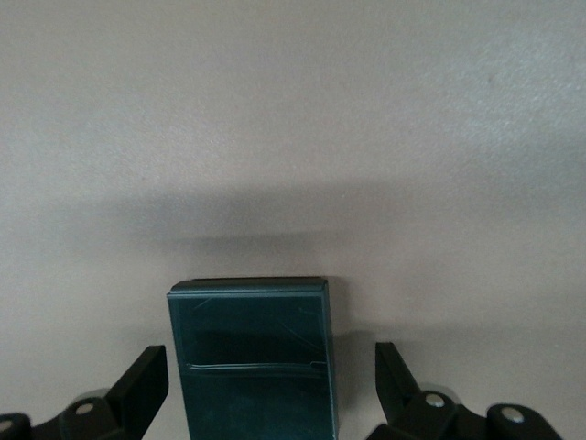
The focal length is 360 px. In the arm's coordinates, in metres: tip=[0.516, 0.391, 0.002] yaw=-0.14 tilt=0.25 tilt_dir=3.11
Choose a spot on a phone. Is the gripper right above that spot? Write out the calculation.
Phone: at (253, 357)
Going straight down, the gripper lands at: (271, 350)
Error right in the image ≈ -0.002 m
Error up in the image ≈ 0.007 m
Image right, in the arm's axes = (cos(yaw), sin(yaw)) = (cos(-0.14), sin(-0.14)) = (0.990, -0.140)
Image up, in the arm's axes = (-sin(yaw), cos(yaw)) = (0.140, 0.990)
Move = error right * image right + error up * image up = -0.002 * (0.990, -0.140) + 0.007 * (0.140, 0.990) = (-0.001, 0.007) m
New position = tip + move = (0.516, 0.391) + (-0.001, 0.007) = (0.515, 0.398) m
Length of the move = sqrt((-0.001)^2 + 0.007^2) = 0.007 m
Lined up (within 0.02 m)? 0.007 < 0.02, so yes
